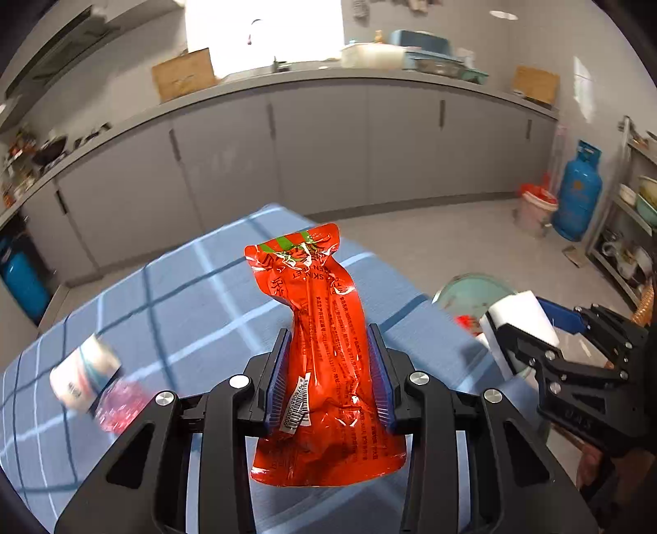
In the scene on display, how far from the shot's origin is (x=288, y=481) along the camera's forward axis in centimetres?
7.4

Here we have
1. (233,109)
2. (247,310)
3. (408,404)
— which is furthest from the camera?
(233,109)

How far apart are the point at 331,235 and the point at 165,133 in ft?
3.565

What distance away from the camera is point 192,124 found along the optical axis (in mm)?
821

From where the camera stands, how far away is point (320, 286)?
0.453 ft

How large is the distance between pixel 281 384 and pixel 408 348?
0.175m

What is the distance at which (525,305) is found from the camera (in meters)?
0.150

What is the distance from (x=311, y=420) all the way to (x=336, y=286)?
0.073 m

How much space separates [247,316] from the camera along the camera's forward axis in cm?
27.8

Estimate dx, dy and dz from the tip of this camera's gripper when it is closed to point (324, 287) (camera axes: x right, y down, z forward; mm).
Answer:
(-1, -25, 7)

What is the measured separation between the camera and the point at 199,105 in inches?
30.67

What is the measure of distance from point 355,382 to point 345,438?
2.6 centimetres

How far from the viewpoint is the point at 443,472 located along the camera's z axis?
0.040 meters

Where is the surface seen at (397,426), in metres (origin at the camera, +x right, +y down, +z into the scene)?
(0.022, 0.048, 0.065)

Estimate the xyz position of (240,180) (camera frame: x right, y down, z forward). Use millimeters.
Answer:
(-385, -401, 1052)

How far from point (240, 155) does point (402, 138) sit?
757mm

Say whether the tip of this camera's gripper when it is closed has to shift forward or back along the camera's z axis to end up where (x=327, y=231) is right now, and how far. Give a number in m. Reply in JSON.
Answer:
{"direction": "forward", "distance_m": 0.043}

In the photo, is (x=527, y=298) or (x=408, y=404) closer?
(x=408, y=404)

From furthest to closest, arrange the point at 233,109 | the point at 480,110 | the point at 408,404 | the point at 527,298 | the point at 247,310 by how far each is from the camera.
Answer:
the point at 480,110, the point at 233,109, the point at 247,310, the point at 527,298, the point at 408,404

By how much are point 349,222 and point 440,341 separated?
1.128 metres

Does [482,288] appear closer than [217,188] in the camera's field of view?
Yes

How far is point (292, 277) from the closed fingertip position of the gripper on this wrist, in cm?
3.9

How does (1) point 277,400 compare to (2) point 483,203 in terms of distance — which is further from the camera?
(2) point 483,203

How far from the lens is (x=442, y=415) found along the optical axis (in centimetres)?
5.9

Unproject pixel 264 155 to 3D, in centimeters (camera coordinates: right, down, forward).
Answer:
(-26.5, -49.7, 100.2)

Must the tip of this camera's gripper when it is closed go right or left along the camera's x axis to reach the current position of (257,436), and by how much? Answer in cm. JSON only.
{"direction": "left", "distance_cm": 2.2}

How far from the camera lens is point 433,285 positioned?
3.132 ft
